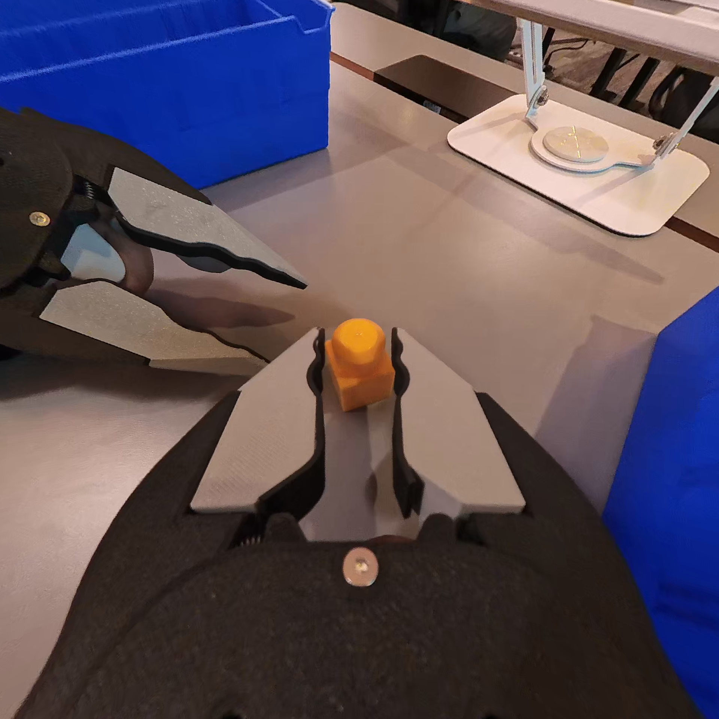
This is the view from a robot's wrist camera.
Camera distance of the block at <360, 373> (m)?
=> approximately 0.155 metres
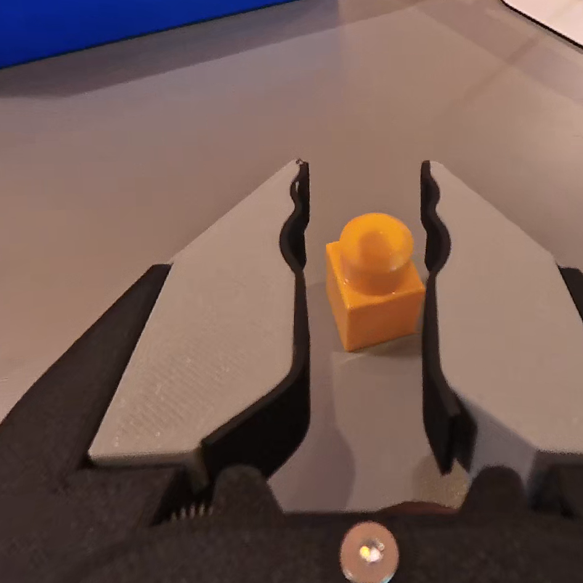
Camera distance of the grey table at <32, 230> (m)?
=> approximately 0.261 metres
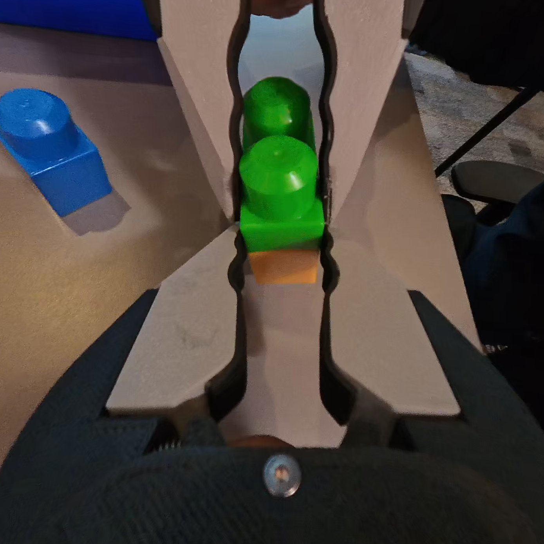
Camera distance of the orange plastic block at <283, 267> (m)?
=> approximately 0.146 metres
